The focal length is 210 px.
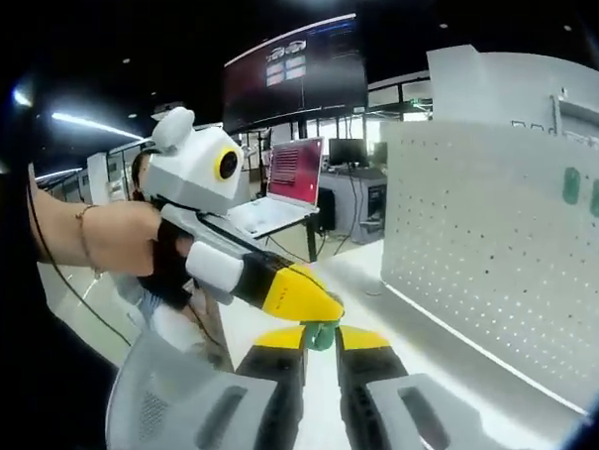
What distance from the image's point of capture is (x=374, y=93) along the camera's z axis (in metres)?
3.659

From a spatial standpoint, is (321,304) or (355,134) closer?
(321,304)

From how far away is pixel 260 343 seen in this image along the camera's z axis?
0.083 m

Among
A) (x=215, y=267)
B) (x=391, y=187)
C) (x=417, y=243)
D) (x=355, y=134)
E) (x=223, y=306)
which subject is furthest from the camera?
(x=355, y=134)

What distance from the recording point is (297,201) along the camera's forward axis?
2.474ft

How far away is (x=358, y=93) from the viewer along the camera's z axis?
46.4 cm

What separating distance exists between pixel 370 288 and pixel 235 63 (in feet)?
3.098

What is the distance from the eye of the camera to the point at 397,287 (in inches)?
16.71

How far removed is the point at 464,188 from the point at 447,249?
0.110 meters

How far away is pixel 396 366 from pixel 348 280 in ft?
1.540

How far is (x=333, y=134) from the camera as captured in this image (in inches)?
200.23

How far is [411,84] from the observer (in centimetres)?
278.4

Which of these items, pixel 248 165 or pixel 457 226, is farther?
pixel 248 165

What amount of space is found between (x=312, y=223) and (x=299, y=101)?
493mm

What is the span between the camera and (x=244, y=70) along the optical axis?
63.4 cm

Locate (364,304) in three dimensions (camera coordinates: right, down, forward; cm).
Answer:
(13.9, 17.4, 41.6)

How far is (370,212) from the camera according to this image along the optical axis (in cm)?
228.8

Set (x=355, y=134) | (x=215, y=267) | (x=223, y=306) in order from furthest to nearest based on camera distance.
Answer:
(x=355, y=134), (x=223, y=306), (x=215, y=267)

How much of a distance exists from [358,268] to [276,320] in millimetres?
275

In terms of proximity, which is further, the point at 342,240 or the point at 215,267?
the point at 342,240

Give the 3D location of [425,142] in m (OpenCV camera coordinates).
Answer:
(0.208, -0.141, 0.286)

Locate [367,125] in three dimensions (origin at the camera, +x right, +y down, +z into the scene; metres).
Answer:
(1.478, -2.231, 4.119)

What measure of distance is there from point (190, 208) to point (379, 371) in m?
0.149
